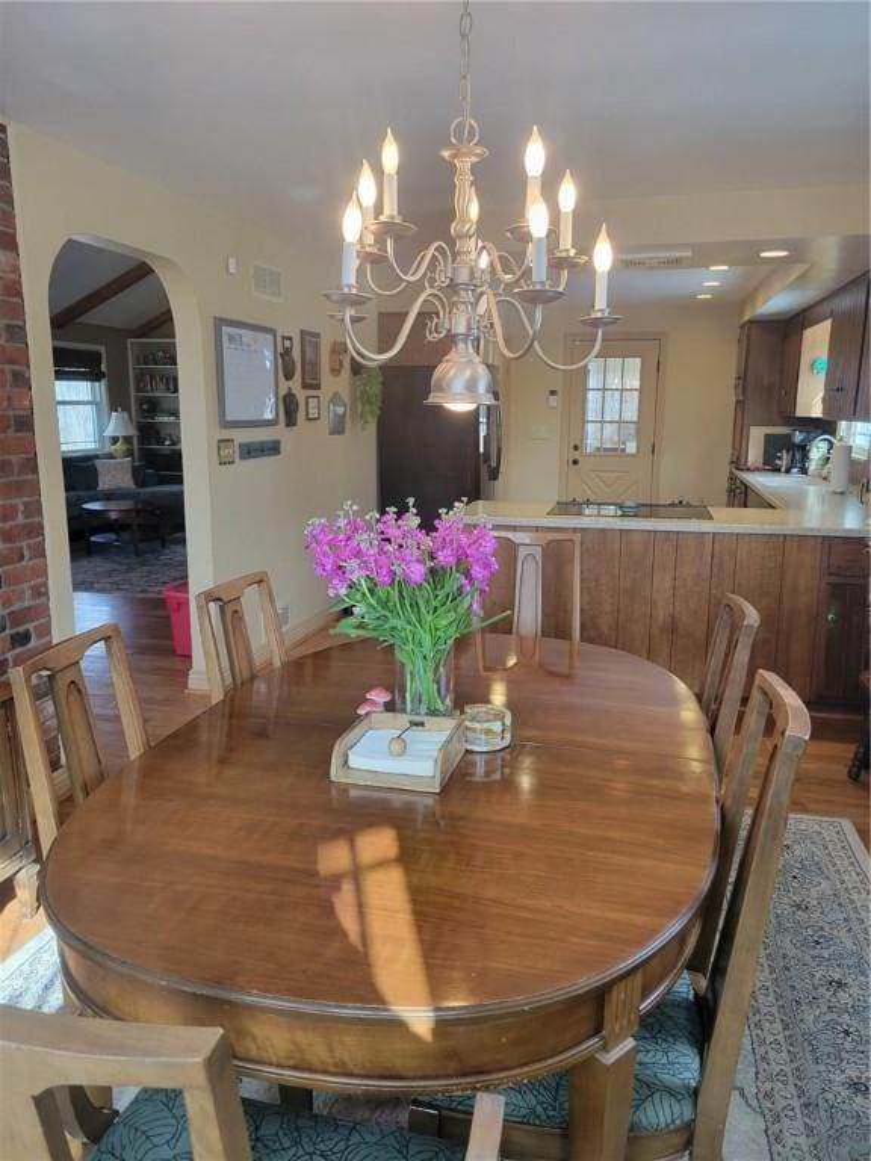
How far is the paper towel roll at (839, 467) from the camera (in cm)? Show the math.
Edges: (841, 441), (838, 493)
True size ≈ 32.2 cm
Size in pixels = √((841 − 838)² + (493 − 441)²) = 52 px
Focal length ≈ 830 px
Distance = focal length × true size ÷ size in pixels = 830 × 32.2 ÷ 52 = 514.0 cm
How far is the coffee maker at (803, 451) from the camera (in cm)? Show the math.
Edges: (805, 429), (795, 473)
True size ≈ 37.0 cm
Size in pixels = √((805 − 795)² + (473 − 429)²) = 45 px
Distance = focal length × true size ÷ size in pixels = 830 × 37.0 ÷ 45 = 682.4 cm
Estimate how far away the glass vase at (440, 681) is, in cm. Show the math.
Edges: (450, 648), (450, 712)
True size ≈ 13.3 cm
Size in pixels = 712 − 648 = 64 px
Distance = focal length × true size ÷ size in pixels = 830 × 13.3 ÷ 64 = 172.5 cm
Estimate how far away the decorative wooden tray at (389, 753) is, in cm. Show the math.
Edges: (333, 747), (464, 754)
True size ≈ 24.6 cm
Size in pixels = √((464 − 333)² + (754 − 747)²) = 131 px
Distance = focal length × true size ÷ size in pixels = 830 × 24.6 ÷ 131 = 155.9 cm
